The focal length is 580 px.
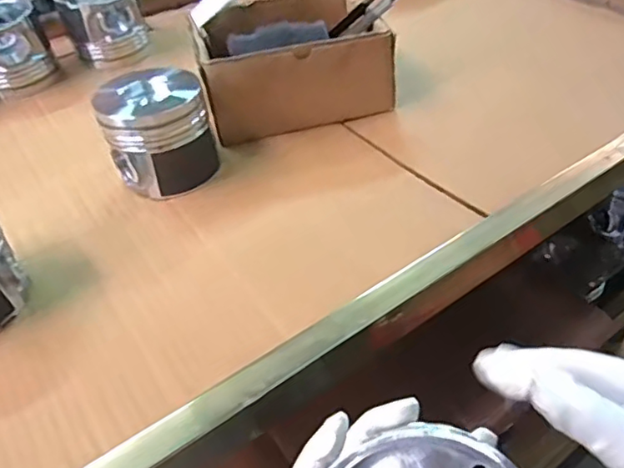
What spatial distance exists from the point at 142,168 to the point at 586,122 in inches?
24.78

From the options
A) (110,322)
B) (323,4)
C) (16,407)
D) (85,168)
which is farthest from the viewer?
(323,4)

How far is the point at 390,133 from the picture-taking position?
2.019 feet

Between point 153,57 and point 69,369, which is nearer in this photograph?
point 69,369

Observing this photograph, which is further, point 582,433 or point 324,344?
point 324,344

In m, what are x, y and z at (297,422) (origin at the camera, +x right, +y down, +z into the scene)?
(-0.013, 0.191, 0.606)

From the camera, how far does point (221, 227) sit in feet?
1.722

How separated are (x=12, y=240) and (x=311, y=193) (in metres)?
0.261

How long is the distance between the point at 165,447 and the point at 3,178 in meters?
0.400

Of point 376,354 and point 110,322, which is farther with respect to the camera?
point 376,354

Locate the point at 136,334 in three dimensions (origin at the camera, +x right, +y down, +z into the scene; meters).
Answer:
(-0.126, 0.073, 0.453)

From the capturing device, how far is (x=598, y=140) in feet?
2.673

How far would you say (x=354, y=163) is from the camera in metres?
0.573

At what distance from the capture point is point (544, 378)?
193 mm

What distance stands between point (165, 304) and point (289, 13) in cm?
38.8

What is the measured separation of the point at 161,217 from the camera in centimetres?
55.0

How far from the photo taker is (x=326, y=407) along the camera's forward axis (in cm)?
61.4

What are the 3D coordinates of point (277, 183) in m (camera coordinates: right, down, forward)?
(-0.031, -0.047, 0.556)

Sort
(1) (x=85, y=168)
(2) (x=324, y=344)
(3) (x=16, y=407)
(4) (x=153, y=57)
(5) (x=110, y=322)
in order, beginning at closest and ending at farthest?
1. (2) (x=324, y=344)
2. (3) (x=16, y=407)
3. (5) (x=110, y=322)
4. (1) (x=85, y=168)
5. (4) (x=153, y=57)

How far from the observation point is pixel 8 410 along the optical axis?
41.9 cm

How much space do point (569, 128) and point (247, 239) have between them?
575 millimetres

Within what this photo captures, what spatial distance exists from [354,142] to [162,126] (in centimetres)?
18.7

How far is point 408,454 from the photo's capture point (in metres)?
0.216
